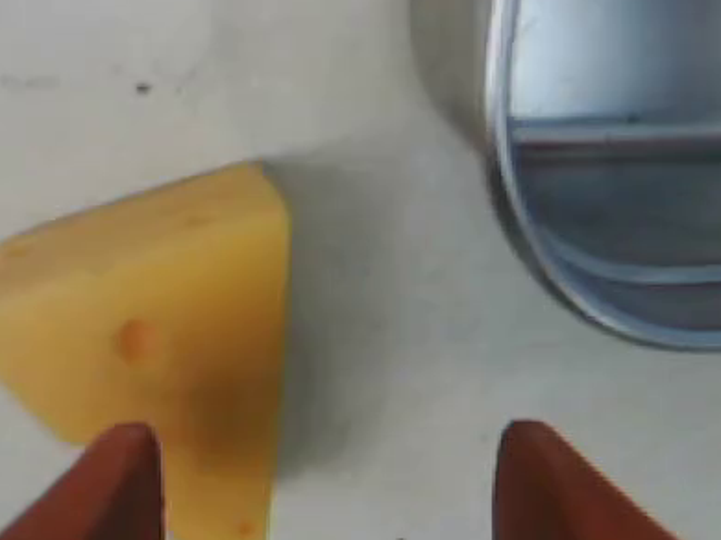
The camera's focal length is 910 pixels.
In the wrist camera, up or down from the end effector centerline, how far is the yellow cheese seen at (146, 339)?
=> 1.4 centimeters up.
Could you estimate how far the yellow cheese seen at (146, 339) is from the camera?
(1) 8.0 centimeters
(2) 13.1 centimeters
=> (2) 13.1 centimeters
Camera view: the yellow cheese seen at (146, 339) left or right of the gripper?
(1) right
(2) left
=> (2) left
